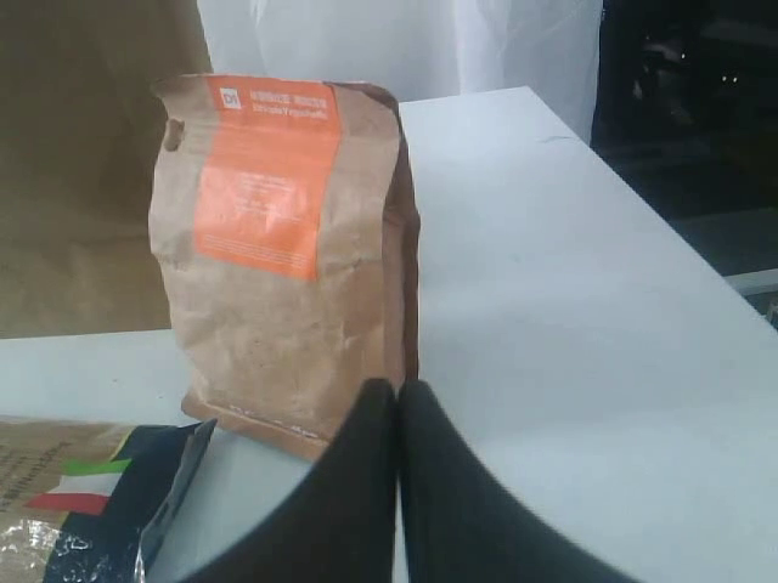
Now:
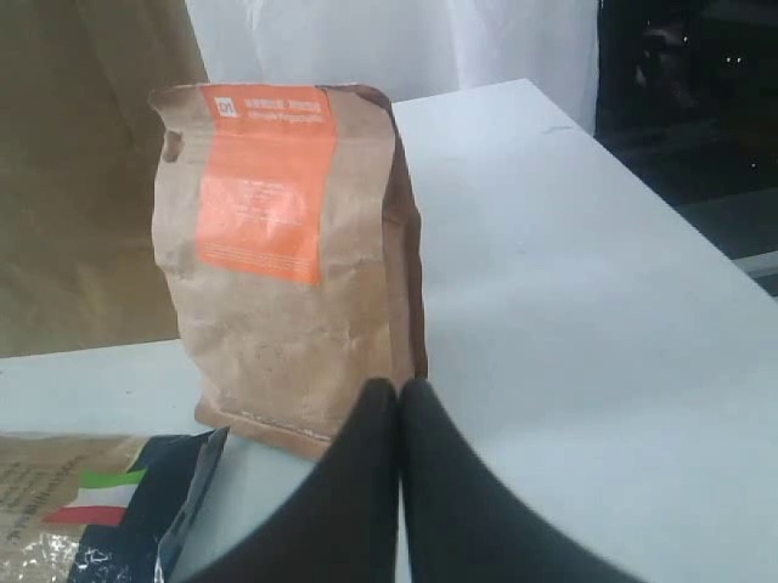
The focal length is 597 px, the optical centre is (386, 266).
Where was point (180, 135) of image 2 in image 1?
[182, 124]
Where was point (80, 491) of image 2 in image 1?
[63, 478]
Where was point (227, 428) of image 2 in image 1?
[215, 420]
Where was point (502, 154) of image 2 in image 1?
[501, 161]
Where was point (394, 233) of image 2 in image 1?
[393, 234]
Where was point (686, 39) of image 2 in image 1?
[684, 56]
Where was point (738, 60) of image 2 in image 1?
[734, 79]
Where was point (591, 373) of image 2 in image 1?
[580, 383]
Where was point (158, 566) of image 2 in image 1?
[139, 557]
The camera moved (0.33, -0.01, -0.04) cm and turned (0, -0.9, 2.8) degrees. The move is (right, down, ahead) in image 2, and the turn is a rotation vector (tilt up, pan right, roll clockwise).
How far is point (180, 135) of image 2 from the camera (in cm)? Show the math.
In image 1: (182, 124)
Lens distortion: small
Corrected for the turn = (182, 124) rotated by (0, 0.9, -2.8) degrees = (186, 135)
Disparity in x = 186 - 180 = 6 px, too small to triangulate
Estimated depth ≈ 29.6 cm
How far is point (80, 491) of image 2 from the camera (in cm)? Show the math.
In image 1: (63, 478)
Lens distortion: small
Corrected for the turn = (63, 478) rotated by (0, 0.9, -2.8) degrees = (86, 491)
Disparity in x = 86 - 80 = 6 px, too small to triangulate
Estimated depth ≈ 31.1 cm
